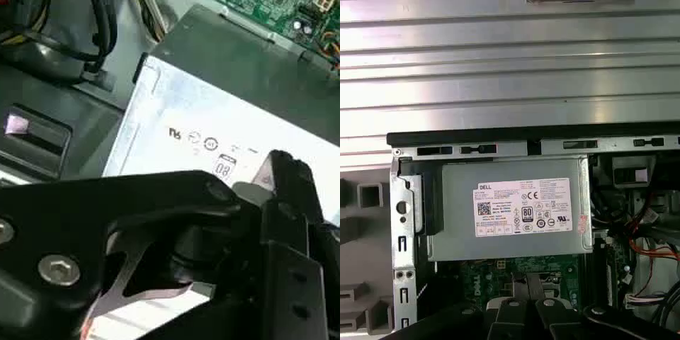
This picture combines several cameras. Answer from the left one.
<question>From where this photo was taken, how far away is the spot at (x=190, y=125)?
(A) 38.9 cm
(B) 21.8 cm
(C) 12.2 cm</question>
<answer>(B) 21.8 cm</answer>
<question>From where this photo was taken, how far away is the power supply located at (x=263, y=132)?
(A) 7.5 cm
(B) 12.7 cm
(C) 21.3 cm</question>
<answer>(C) 21.3 cm</answer>
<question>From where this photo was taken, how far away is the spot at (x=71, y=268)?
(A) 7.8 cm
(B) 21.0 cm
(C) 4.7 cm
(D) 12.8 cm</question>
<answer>(A) 7.8 cm</answer>
